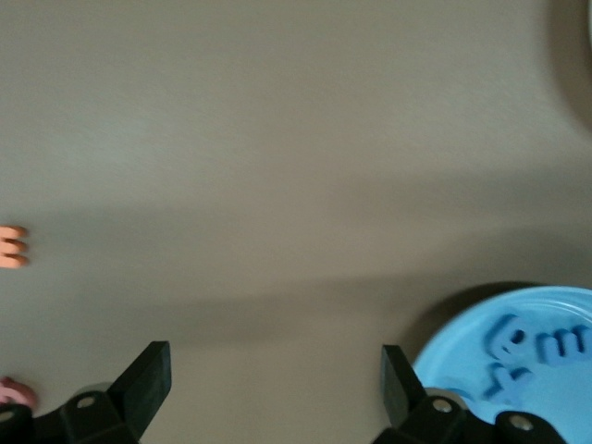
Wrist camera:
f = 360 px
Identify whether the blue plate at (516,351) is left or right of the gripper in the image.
Right!

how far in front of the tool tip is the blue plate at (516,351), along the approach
9.2 cm forward.

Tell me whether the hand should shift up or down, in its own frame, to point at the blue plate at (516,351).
Down.

